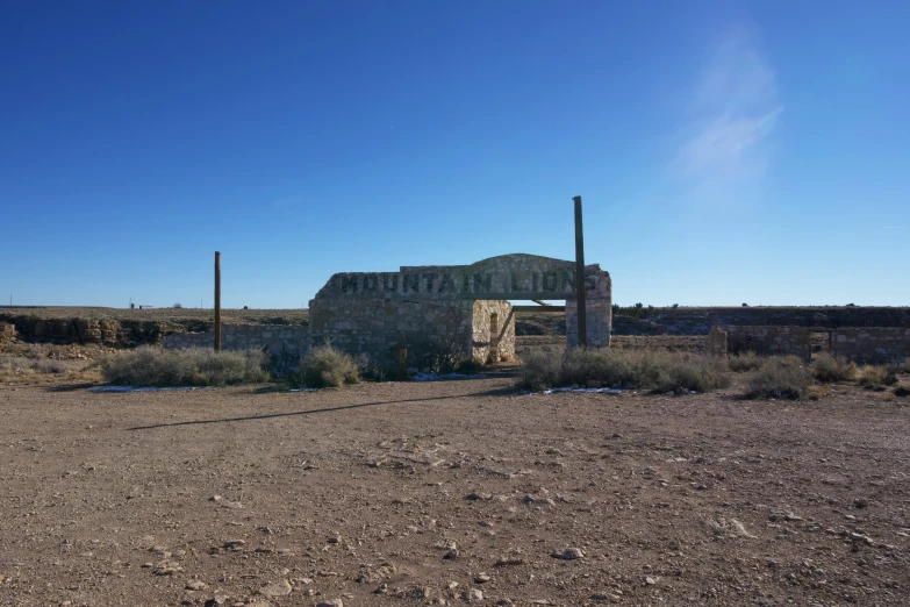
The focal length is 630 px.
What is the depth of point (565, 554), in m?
4.273
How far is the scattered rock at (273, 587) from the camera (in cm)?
379.9
